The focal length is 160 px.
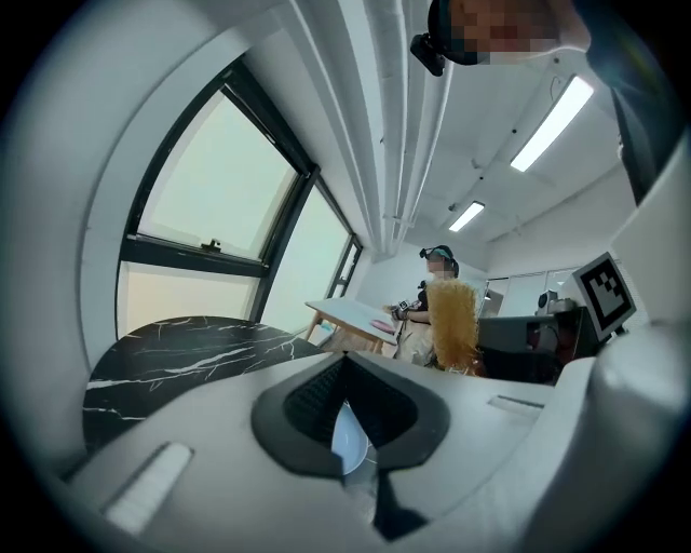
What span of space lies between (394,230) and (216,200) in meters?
2.532

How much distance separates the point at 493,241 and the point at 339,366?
5286mm

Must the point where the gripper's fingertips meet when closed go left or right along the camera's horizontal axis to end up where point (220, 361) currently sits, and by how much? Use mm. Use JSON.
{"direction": "left", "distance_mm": 371}

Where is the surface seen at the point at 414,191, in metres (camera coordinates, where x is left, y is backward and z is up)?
(-0.642, -1.357, 0.752)

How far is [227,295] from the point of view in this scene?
0.904 metres

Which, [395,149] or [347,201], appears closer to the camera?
[395,149]

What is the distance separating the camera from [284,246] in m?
1.150

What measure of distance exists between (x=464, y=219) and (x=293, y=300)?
318.2cm

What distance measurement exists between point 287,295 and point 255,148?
1286 millimetres

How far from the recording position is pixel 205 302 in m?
0.760

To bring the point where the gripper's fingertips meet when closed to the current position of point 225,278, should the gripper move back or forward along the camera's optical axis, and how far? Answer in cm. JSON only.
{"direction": "forward", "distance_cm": 74.1}

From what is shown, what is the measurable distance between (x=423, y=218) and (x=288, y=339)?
4.482 meters

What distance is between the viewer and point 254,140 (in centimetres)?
67.2

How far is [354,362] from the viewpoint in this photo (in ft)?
0.303

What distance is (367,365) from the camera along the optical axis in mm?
87

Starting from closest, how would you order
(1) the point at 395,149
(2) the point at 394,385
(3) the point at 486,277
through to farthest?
1. (2) the point at 394,385
2. (1) the point at 395,149
3. (3) the point at 486,277

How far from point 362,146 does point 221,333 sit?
56.93 inches

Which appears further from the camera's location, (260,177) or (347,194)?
(347,194)

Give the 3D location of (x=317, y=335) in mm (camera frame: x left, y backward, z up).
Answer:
(384, -2224, -898)

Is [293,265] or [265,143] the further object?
[293,265]

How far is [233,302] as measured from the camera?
974 millimetres

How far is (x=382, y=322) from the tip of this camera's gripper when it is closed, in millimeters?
1501

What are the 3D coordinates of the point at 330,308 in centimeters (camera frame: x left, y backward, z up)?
(12.7, -145.9, -32.6)

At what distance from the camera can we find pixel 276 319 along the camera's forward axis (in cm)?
153.7

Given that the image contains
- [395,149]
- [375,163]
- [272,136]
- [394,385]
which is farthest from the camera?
[375,163]

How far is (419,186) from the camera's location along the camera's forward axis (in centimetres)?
124.6

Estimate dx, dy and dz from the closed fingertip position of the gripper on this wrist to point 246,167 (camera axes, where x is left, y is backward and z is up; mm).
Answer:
(547, -616, 630)
